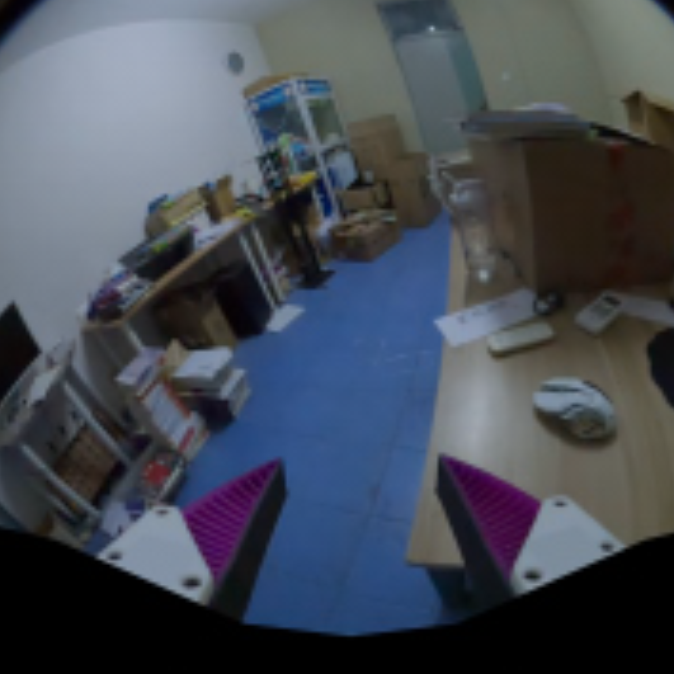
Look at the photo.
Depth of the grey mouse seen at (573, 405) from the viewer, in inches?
around 12.7 inches

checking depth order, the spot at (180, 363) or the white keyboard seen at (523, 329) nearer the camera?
the white keyboard seen at (523, 329)

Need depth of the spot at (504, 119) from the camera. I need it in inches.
around 16.4 inches

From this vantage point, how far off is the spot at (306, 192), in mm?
around 2897 millimetres

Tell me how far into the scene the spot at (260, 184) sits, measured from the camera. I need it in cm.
around 293.4 centimetres

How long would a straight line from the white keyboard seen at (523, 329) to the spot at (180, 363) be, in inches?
around 65.8 inches

